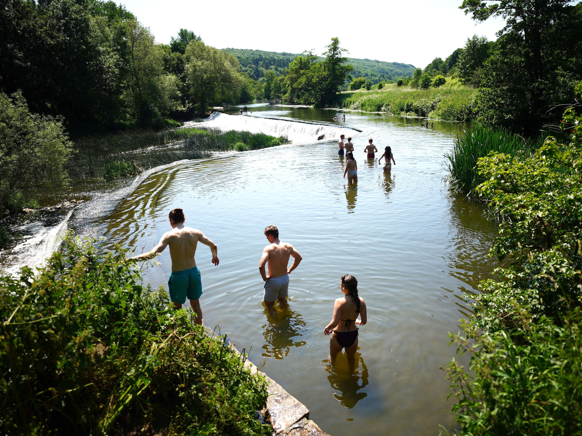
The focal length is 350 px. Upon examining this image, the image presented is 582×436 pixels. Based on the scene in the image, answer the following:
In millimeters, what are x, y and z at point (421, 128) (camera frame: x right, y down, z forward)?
(12063, -8337, 32317)

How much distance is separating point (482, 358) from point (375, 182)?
13.0m

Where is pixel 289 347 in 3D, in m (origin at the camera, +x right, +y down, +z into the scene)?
(-0.02, 1.98, 5.40)

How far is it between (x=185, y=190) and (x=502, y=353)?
14.1 metres

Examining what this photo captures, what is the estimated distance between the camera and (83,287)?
335 cm

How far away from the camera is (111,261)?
3.67m

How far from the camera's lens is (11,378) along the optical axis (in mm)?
2371

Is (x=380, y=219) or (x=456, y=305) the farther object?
(x=380, y=219)

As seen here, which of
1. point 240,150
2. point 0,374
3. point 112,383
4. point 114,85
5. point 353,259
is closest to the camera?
point 0,374

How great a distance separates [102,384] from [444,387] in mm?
3886

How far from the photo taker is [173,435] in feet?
9.04

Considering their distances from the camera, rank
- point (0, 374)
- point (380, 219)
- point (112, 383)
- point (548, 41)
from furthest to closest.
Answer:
point (548, 41) > point (380, 219) > point (112, 383) > point (0, 374)

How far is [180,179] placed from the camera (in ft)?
56.5

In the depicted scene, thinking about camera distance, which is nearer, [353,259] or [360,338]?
[360,338]

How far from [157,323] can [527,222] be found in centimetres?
412

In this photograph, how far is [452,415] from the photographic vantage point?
156 inches

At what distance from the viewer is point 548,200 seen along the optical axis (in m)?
3.97

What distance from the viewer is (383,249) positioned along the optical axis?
847 centimetres

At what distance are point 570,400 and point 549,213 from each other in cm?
250

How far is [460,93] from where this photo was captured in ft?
137

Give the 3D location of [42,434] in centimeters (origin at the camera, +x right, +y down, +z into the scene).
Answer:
(-169, 148, 245)

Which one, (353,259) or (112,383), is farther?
(353,259)

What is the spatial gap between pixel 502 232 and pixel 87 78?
1317 inches
